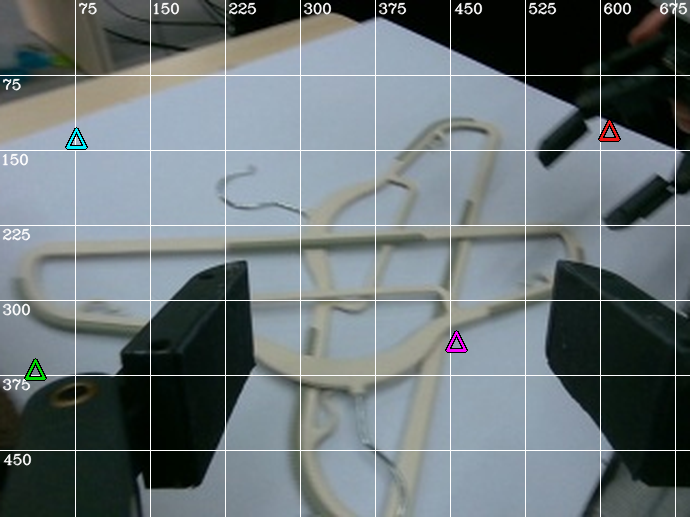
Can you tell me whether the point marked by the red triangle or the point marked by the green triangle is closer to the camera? point marked by the green triangle
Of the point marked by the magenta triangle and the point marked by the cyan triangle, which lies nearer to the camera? point marked by the magenta triangle
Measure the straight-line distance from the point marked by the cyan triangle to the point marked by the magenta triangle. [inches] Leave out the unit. 14.4
